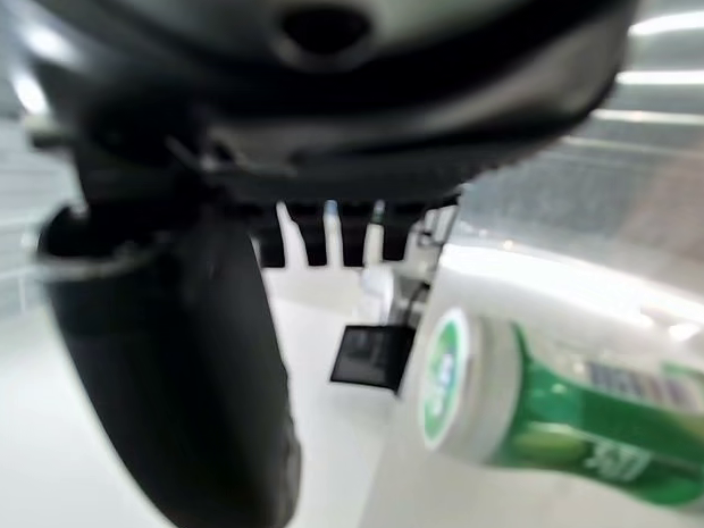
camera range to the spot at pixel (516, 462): 4.2 inches
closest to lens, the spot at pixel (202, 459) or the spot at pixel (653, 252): the spot at pixel (202, 459)
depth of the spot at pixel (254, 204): 3.2 inches
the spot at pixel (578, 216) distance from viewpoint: 10.1 inches
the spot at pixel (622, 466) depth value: 3.8 inches
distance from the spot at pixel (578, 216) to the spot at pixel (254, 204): 10.2 inches
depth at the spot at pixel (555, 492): 8.0 inches
